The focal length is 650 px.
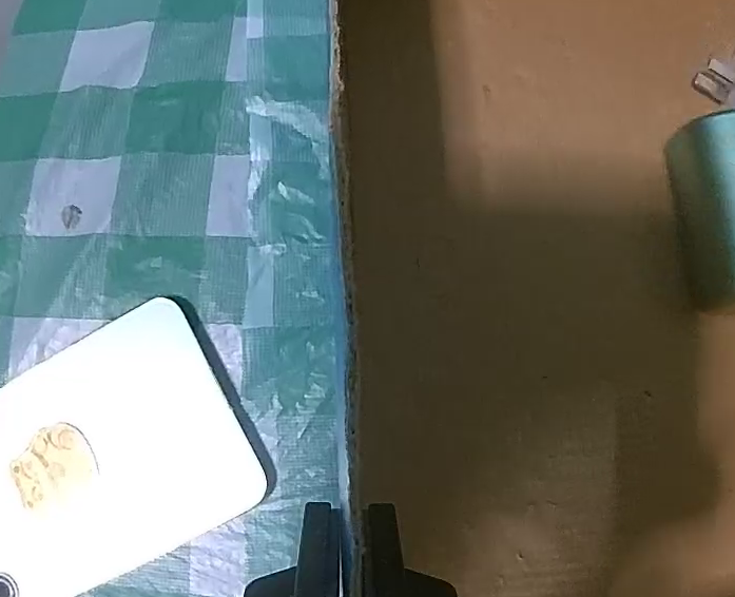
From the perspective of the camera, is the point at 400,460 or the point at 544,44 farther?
the point at 544,44

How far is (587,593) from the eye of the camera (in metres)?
0.188

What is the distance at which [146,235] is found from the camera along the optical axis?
210 mm

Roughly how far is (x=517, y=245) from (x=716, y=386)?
0.088 meters

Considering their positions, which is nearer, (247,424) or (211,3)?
(247,424)

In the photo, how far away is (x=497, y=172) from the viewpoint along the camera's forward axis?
0.711 feet

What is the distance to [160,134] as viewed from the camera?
218mm

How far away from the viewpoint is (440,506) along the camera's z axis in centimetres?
19.3

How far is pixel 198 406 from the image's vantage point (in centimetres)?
19.6

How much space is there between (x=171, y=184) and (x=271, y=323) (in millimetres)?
61

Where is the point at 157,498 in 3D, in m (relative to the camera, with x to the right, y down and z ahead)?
(-0.066, 0.062, 0.189)

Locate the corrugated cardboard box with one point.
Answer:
[345, 297]

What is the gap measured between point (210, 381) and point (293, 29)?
133 mm

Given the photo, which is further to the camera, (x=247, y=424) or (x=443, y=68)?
(x=443, y=68)

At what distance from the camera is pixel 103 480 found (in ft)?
0.621

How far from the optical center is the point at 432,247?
210 millimetres

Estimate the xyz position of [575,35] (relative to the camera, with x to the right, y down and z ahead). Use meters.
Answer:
(0.082, -0.104, 0.231)
